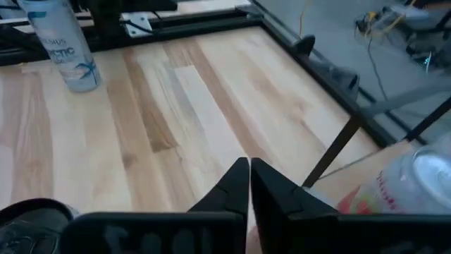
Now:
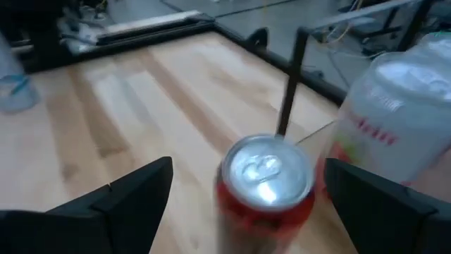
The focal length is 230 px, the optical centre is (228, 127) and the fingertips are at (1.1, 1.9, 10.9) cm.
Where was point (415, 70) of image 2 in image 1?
[448, 171]
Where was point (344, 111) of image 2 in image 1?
[379, 182]
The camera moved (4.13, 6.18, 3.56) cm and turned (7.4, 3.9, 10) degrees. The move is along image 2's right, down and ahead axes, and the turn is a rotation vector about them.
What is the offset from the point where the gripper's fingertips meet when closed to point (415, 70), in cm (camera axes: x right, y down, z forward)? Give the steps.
In image 1: (448, 171)
Lens distortion: small
Without the rotation = (448, 171) rotated by (-7.4, -3.9, -10) degrees = (431, 162)
Disparity in y = 162 - 70 = 92 px
Pixels from centre = 162 - 127 = 35 px
Depth = (focal length * move down - pixels from centre * move ahead) / disparity = (230 * 6.18 - 35 * 3.56) / 92 = (1421.4 - 124.6) / 92 = 1296.8 / 92 = 14.1 cm
Right of the camera ≈ 11.7 cm
Down from the camera ≈ -3.5 cm
Offset = (right, down, depth) - fingertips = (11.7, -3.5, 14.1) - (1.1, 1.9, 10.9) = (10.6, -5.4, 3.2) cm
Between the fingers? no
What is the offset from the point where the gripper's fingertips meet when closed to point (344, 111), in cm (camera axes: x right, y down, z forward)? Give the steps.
In image 1: (379, 182)
Lens distortion: small
Without the rotation = (379, 182) rotated by (-7.4, -3.9, -10) degrees = (371, 185)
Disparity in y = 185 - 111 = 74 px
Pixels from centre = 185 - 127 = 58 px
Depth = (focal length * move down - pixels from centre * move ahead) / disparity = (230 * 6.18 - 58 * 3.56) / 74 = (1421.4 - 206.48) / 74 = 1214.92 / 74 = 16.4 cm
Right of the camera = (x - centre x) * depth / focal length = (344 - 228) * 16.4 / 230 = 8.3 cm
Down from the camera = (y - centre y) * depth / focal length = (111 - 127) * 16.4 / 230 = -1.1 cm
Offset = (right, down, depth) - fingertips = (8.3, -1.1, 16.4) - (1.1, 1.9, 10.9) = (7.2, -3.0, 5.5) cm
Between the fingers? no
